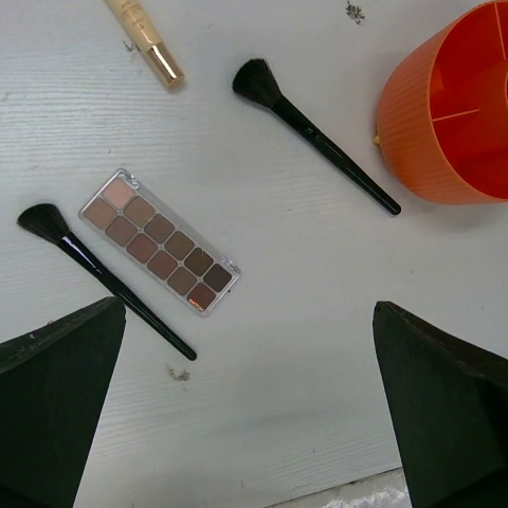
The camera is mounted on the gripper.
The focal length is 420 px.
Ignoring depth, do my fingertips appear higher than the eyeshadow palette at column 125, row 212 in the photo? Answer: No
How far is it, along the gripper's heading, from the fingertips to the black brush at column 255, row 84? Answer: ~24.3cm
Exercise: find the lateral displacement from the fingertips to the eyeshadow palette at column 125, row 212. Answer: Left by 10.3cm
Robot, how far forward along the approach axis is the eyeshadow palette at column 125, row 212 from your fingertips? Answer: ~15.5cm
